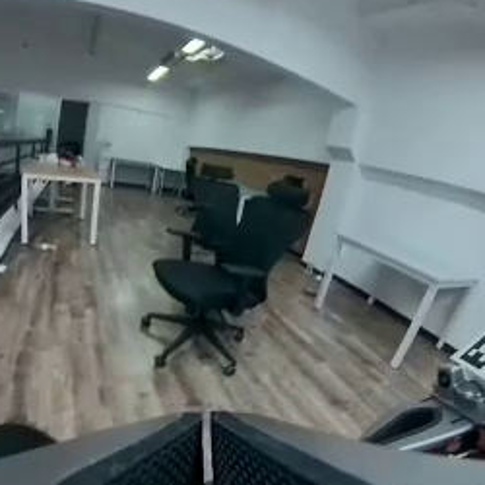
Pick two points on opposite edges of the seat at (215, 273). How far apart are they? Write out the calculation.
Real span ≈ 107.6 cm
Endpoints: (180, 347), (252, 198)
Apparent span = √((252 - 180)² + (347 - 198)²) = 165 px
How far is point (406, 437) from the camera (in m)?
0.21
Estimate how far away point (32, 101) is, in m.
5.75
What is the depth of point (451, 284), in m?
1.75
